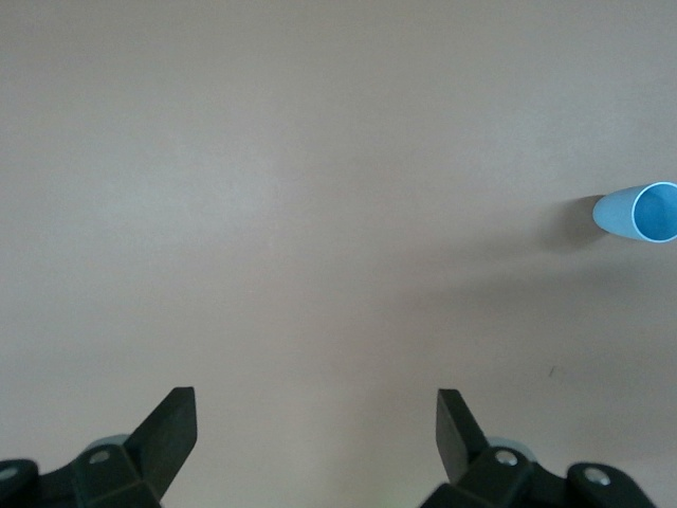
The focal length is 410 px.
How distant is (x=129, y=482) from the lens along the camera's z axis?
0.091 metres

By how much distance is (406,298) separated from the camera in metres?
0.647

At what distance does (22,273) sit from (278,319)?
0.410m

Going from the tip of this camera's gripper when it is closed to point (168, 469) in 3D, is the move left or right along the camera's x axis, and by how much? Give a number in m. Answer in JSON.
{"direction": "left", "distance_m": 0.044}

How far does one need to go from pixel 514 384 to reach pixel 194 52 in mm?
718

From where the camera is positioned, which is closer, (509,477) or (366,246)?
(509,477)

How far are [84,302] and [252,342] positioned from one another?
0.274 meters

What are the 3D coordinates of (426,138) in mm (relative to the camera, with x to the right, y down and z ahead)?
(128, -182, 618)

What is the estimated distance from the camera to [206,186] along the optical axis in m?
0.625

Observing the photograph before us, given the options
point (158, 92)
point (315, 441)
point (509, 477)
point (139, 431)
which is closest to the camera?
point (509, 477)

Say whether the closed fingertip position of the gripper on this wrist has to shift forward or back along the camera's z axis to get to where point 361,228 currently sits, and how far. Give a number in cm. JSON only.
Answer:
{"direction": "forward", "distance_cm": 46.9}

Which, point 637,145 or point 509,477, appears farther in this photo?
point 637,145

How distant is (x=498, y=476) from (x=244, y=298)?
0.581 metres

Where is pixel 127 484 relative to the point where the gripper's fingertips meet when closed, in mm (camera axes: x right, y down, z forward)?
(-37, -12, -74)

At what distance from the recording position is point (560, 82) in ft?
1.996

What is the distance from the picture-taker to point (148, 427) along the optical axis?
120 mm

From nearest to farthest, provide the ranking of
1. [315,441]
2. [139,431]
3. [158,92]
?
[139,431], [158,92], [315,441]

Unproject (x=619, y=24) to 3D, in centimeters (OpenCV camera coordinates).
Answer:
(40.8, -34.4, 59.9)

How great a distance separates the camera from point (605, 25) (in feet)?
1.965

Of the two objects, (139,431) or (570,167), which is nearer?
(139,431)

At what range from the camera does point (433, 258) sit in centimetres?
64.0

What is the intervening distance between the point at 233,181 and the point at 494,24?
1.483 feet

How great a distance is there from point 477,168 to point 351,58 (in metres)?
0.250

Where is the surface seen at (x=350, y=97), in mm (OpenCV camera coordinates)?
(13, -240, 610)

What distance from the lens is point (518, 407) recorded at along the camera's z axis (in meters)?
0.670

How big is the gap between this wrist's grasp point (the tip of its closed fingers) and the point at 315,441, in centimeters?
56.6

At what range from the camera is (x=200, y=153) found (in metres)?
0.619
